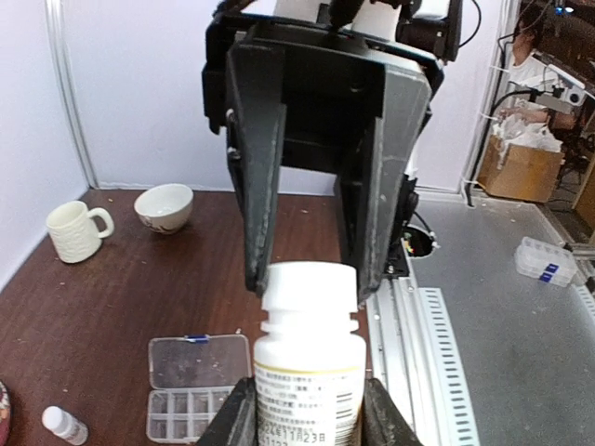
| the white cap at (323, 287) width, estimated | 1.3 cm. |
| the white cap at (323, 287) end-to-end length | 2.5 cm. |
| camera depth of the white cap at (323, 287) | 7.9 cm. |
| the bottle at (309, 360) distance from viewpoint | 7.3 cm. |
